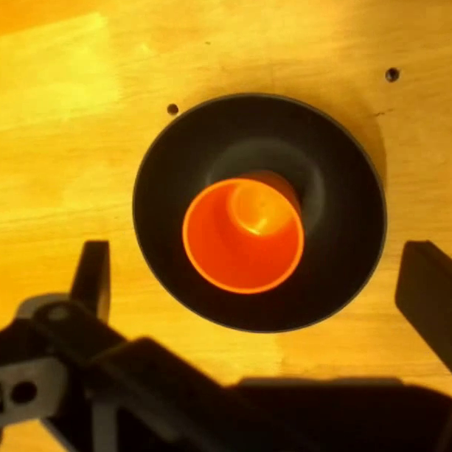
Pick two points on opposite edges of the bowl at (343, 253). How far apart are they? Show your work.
True size ~ 17.5 cm
Edges: (133, 212), (385, 212)
Apparent size = 385 - 133 = 252 px
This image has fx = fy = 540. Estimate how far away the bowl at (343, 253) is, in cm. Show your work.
Depth = focal length * true size / apparent size = 540 * 17.5 / 252 = 37.5 cm
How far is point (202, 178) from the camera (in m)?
0.437
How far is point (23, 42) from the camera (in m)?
0.461
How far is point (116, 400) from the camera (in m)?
0.090
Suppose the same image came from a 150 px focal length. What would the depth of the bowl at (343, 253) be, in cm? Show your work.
Depth = focal length * true size / apparent size = 150 * 17.5 / 252 = 10.4 cm
